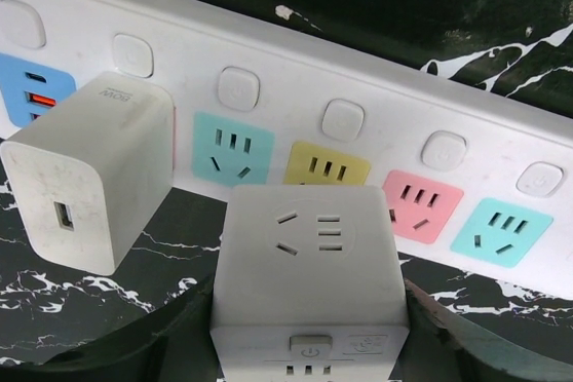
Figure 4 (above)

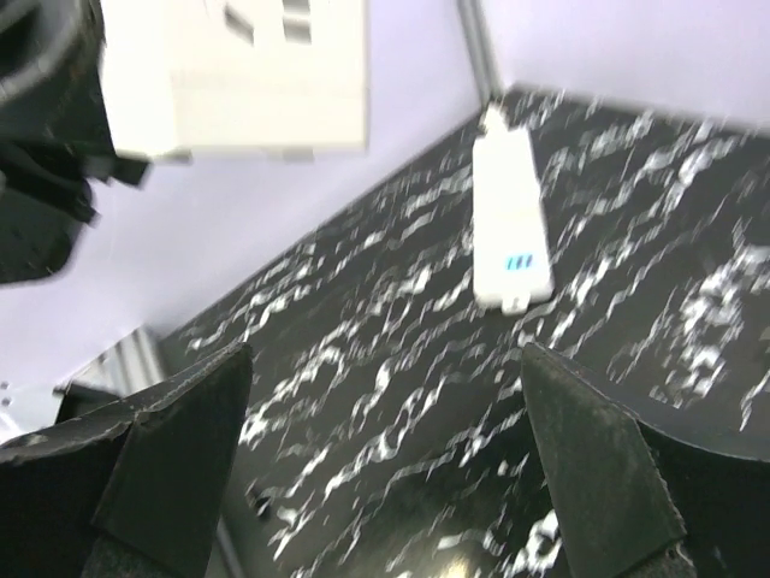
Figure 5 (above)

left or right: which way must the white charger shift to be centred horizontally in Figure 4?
Right.

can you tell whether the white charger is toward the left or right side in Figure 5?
Right.

